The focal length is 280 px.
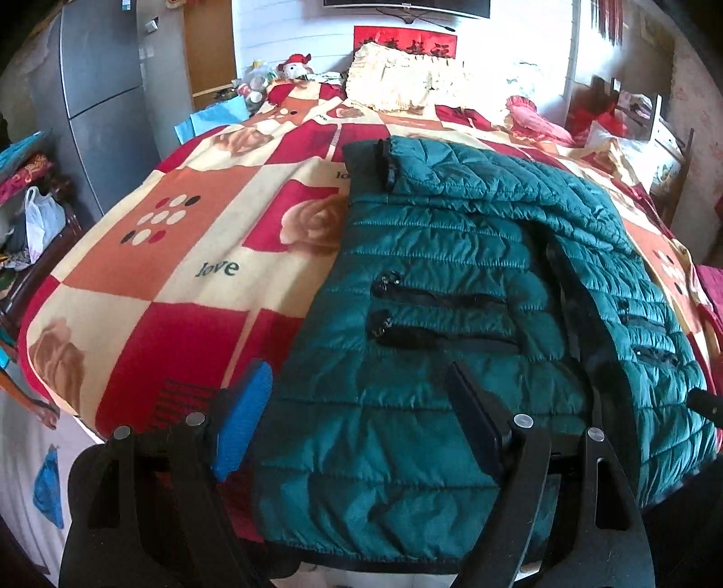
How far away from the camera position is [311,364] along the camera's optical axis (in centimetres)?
16.6

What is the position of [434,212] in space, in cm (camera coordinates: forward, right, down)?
(28.3, 8.3, -8.9)

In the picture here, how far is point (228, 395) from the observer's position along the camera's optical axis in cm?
8.3

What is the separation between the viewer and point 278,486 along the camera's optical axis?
11.2 cm

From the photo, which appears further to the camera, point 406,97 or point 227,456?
point 406,97

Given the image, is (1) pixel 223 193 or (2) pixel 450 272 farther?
(1) pixel 223 193

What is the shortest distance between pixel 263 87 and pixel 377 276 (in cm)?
115.8

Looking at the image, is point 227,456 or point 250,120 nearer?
point 227,456

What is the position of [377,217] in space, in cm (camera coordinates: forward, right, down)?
(27.5, 2.0, -7.9)

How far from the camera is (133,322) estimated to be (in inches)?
8.56

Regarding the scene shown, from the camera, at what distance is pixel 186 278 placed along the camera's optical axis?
25.8cm

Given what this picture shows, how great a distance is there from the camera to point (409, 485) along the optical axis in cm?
11.0

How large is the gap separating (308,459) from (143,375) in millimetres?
171

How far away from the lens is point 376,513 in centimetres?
10.2

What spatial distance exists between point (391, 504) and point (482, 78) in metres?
1.450

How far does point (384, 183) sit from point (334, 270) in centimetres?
13.8

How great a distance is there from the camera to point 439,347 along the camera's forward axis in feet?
0.563
